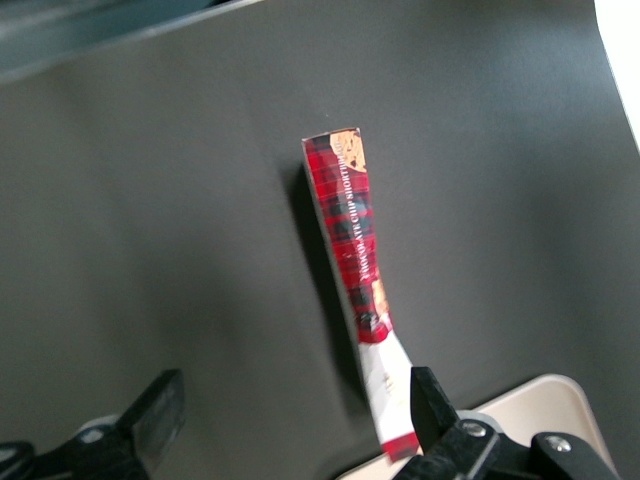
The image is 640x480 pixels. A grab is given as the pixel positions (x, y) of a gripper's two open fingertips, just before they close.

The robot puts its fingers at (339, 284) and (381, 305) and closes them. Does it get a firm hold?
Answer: No

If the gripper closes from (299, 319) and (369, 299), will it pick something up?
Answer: No

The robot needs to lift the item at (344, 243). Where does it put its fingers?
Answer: [[332, 307], [392, 289]]

